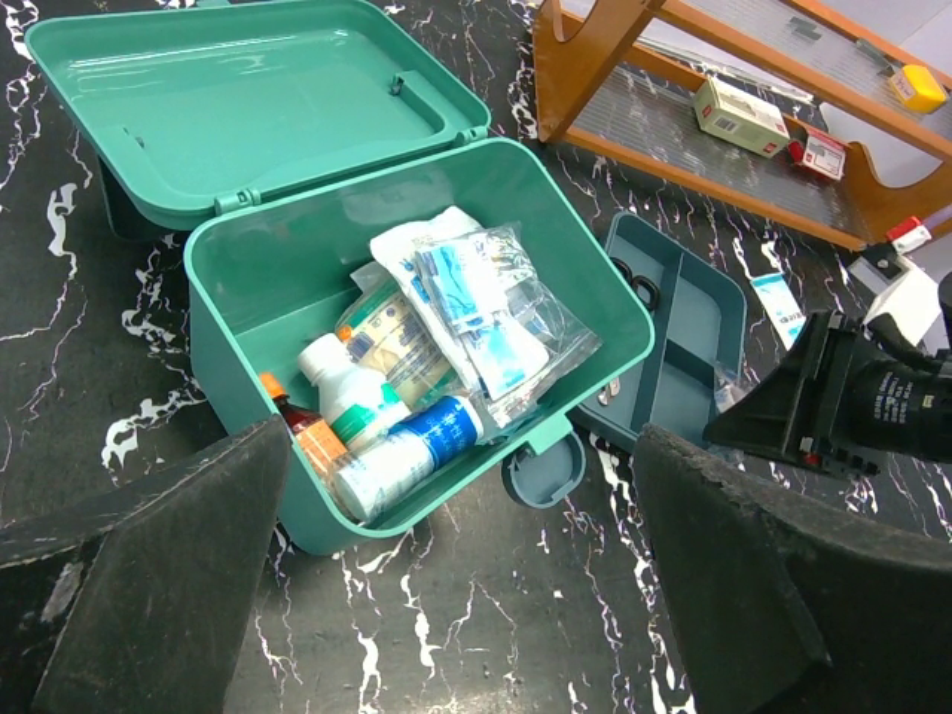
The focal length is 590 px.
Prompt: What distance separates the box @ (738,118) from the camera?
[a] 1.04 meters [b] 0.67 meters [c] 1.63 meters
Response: b

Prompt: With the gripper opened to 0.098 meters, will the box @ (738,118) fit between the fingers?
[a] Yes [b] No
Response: a

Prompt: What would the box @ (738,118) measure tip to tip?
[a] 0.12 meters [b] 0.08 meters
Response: a

